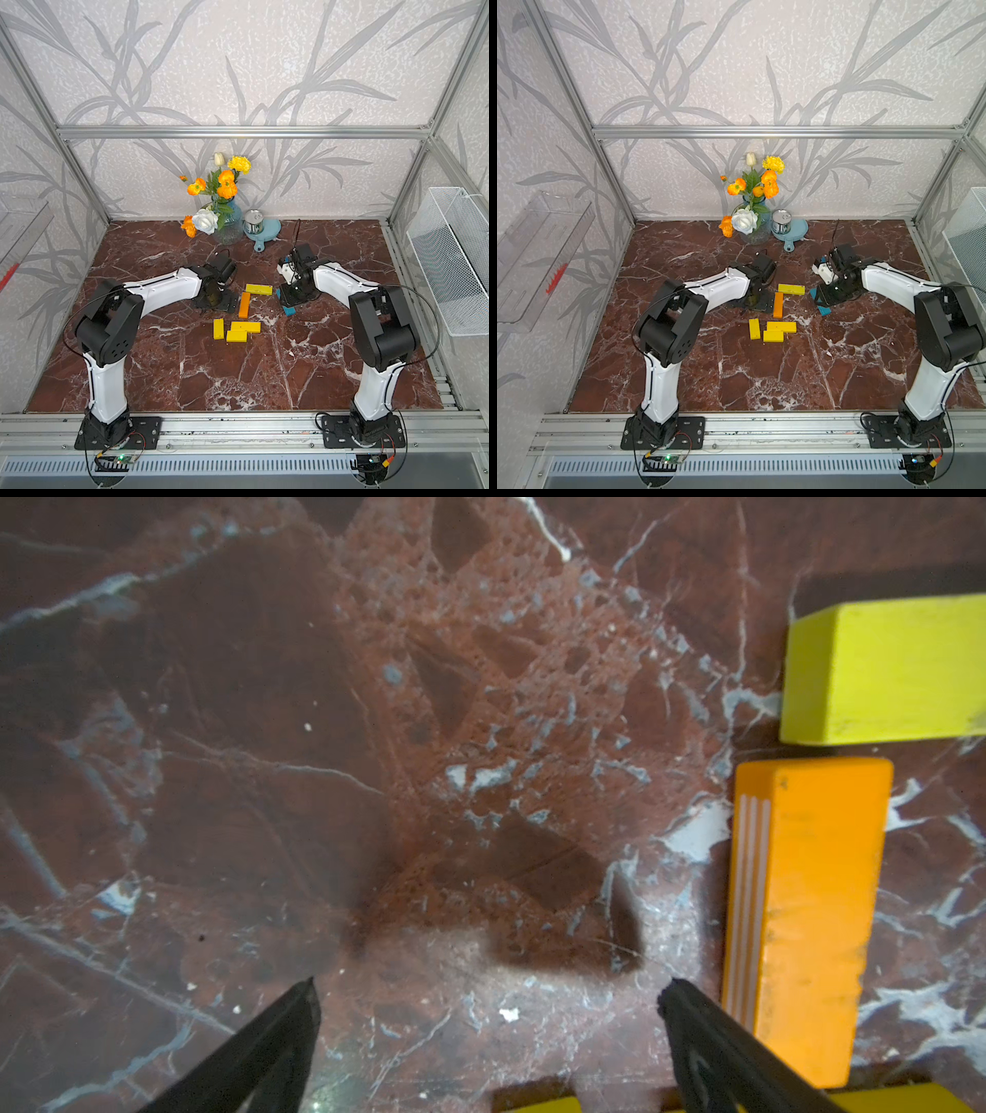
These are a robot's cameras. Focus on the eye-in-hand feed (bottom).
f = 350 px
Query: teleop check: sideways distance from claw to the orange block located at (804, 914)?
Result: My estimate is 3.2 in to the right.
